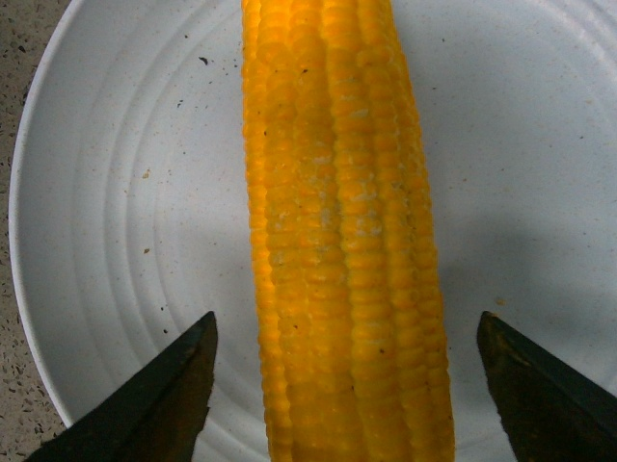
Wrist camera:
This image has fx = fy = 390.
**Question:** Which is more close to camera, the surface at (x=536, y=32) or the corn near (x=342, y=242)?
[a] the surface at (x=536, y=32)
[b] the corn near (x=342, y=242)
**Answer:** [b]

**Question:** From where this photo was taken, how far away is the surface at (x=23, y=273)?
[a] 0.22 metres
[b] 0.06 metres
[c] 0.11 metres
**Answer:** [c]

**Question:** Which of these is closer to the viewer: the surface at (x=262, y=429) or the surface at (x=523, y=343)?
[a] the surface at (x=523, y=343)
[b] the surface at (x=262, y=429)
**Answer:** [a]

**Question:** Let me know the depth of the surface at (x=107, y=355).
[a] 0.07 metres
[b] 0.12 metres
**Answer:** [b]

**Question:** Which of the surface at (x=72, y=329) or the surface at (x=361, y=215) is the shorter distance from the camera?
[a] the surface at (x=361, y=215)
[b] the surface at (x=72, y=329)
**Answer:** [a]

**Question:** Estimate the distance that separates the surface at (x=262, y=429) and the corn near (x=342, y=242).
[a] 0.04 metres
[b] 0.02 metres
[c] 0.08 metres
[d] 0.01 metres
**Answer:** [c]

